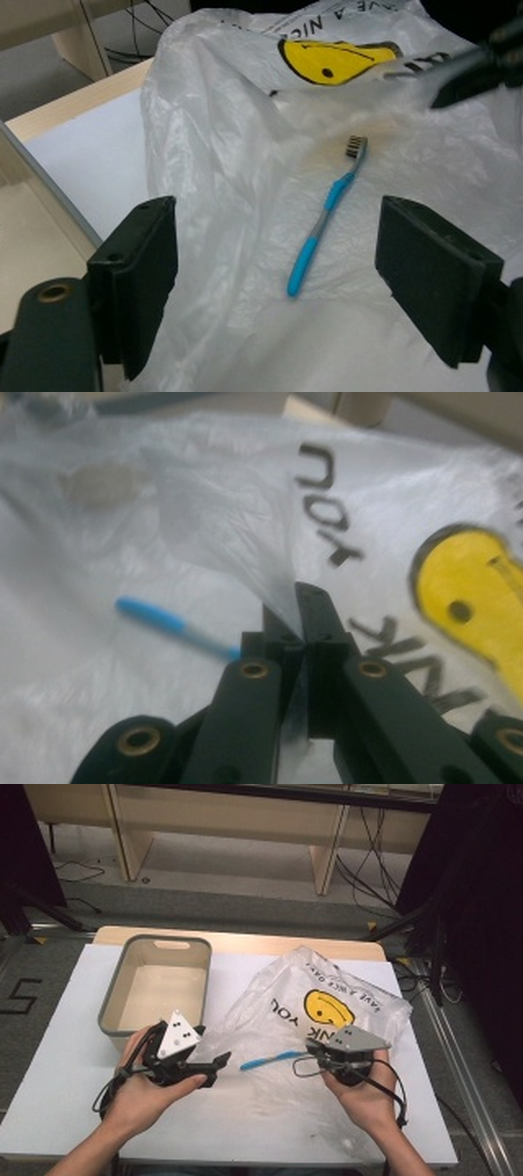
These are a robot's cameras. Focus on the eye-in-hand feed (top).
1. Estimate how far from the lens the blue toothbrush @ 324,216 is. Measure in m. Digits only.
0.29
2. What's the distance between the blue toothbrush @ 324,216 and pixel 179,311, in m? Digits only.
0.13
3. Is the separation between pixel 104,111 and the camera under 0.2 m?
no
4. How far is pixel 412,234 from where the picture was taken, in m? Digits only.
0.09
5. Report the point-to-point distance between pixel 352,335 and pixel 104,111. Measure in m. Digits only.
0.36
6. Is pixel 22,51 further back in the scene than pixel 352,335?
yes
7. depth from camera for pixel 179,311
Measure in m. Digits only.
0.24
